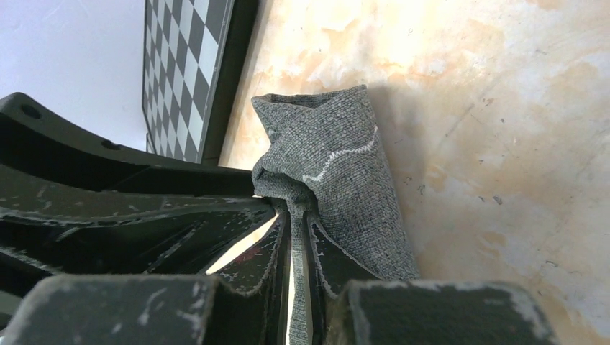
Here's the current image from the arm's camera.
Relative to my fingers, the cloth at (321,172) is on my right.
